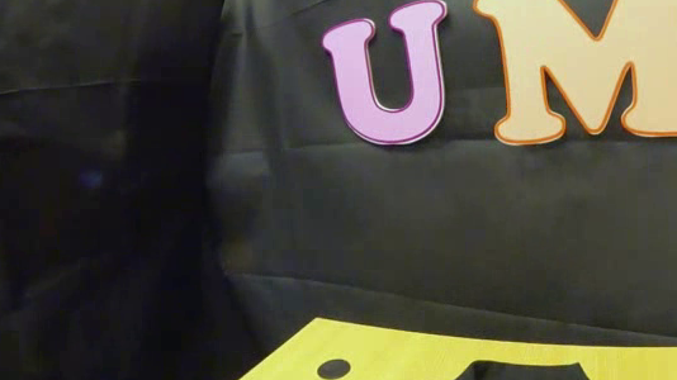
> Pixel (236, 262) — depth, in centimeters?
Pixel (236, 262) sits about 110.3 cm away.
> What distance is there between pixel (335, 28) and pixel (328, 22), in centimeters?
It comes to 2.8 cm.
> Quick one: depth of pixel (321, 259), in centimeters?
I'd estimate 93.4 cm.
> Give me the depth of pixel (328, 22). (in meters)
Depth: 0.811 m.
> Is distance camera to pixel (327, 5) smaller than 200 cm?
yep
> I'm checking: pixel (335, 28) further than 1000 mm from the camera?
nope
